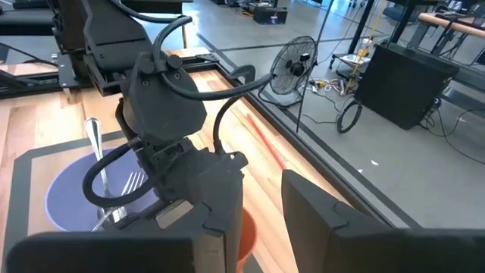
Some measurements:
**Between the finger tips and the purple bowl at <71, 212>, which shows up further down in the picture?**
The purple bowl at <71, 212> is further down in the picture.

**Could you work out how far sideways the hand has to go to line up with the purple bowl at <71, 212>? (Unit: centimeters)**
Laterally, the purple bowl at <71, 212> lies away from the gripper tips by 24.0 cm left.

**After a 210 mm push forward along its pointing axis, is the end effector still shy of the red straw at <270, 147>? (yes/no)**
Yes.

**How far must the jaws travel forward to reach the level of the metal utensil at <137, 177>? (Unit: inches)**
Only counting the approach direction, the metal utensil at <137, 177> is forward of the fingertip plane by 9.9 in.

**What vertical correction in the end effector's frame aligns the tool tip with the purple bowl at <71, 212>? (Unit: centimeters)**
In the end effector's frame, the vertical correction needed to align with the purple bowl at <71, 212> is 15.6 cm down.

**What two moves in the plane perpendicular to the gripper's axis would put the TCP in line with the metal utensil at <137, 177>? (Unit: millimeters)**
Aligning the claw with the metal utensil at <137, 177> in the gripper's own frame takes 177 mm left and 143 mm down.

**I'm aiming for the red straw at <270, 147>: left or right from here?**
Relative to my fingers, the red straw at <270, 147> is on my right.

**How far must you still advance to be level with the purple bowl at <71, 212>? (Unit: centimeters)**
Projected onto the approach axis, the distance from the fingertips to the purple bowl at <71, 212> comes to 17.7 cm.

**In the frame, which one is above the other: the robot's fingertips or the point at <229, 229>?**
In the frame, the robot's fingertips are above the point at <229, 229>.

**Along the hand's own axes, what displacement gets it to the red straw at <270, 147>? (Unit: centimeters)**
In the end effector's own frame, reaching the red straw at <270, 147> takes a move of 5.4 cm right, 15.6 cm down and 40.6 cm forward.

